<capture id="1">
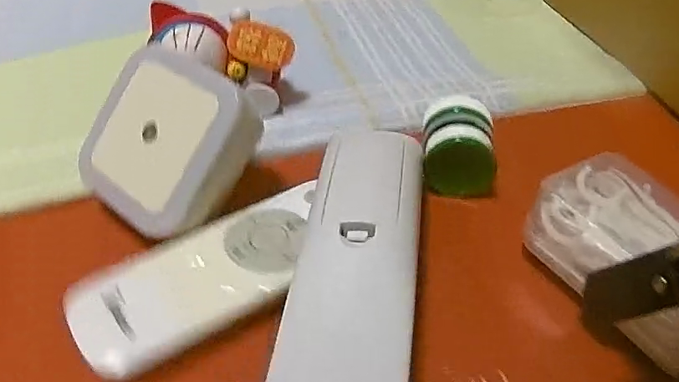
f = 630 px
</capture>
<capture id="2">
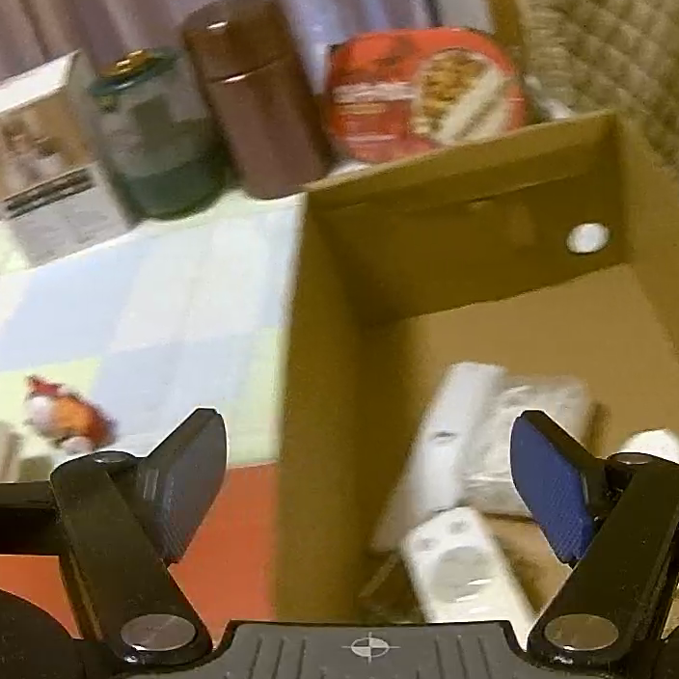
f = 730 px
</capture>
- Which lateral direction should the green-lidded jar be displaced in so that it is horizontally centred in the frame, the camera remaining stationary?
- Right
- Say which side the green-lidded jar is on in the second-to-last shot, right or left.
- Right
